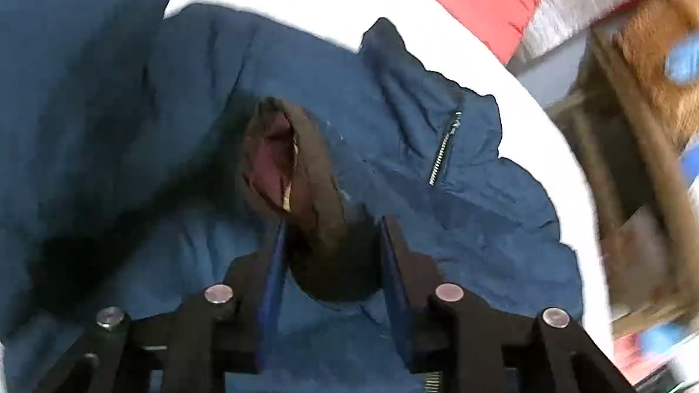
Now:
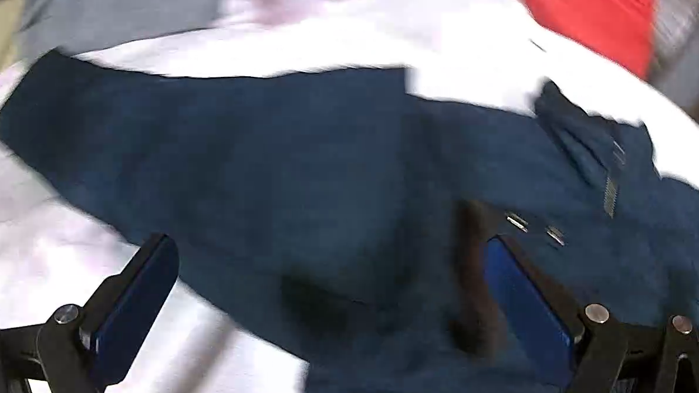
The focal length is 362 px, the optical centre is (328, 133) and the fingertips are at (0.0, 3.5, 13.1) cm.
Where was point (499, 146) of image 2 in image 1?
[303, 74]
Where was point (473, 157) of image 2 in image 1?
[264, 77]
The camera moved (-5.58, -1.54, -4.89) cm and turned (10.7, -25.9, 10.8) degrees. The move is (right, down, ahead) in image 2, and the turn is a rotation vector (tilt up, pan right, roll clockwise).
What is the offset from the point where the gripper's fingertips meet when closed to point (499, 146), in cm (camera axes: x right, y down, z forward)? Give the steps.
Match in image 1: (303, 74)
Lens distortion: too large to triangulate
Depth by eye: about 29.0 cm
Right of the camera: about 14.9 cm
Down from the camera: about 1.2 cm
Offset = (right, down, depth) - fingertips = (14.9, 1.2, 29.0) - (0.0, 3.5, 13.1) = (14.9, -2.3, 15.9) cm
Would closing now pinch that exact spot? no
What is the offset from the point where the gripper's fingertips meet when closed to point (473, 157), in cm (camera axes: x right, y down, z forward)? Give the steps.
Match in image 1: (264, 77)
Lens distortion: too large to triangulate
Depth by eye: about 28.0 cm
Right of the camera: about 11.9 cm
Down from the camera: about 2.0 cm
Offset = (right, down, depth) - fingertips = (11.9, 2.0, 28.0) - (0.0, 3.5, 13.1) = (11.9, -1.5, 14.9) cm
Would closing now pinch that exact spot? no
